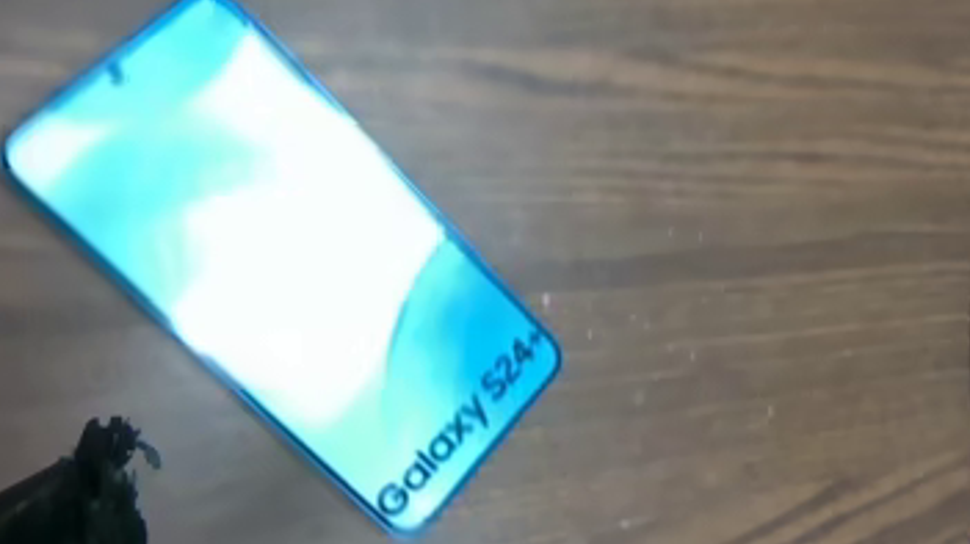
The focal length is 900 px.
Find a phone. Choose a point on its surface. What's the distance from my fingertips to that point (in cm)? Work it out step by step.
Where the fingertips would meet: at (562, 499), depth ≈ 9.5 cm
Phone: at (197, 161), depth ≈ 24.8 cm
Forward = object depth − fingertip depth = 24.8 − 9.5 = 15.3 cm
Right of the fingertips ≈ -10.2 cm
Down from the fingertips ≈ -3.9 cm
Total distance = √(forward² + right² + down²) = √(15.3² + (-10.2)² + (-3.9)²) = 18.8 cm
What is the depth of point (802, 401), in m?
0.336
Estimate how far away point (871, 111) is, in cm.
36.4
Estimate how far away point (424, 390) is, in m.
0.267
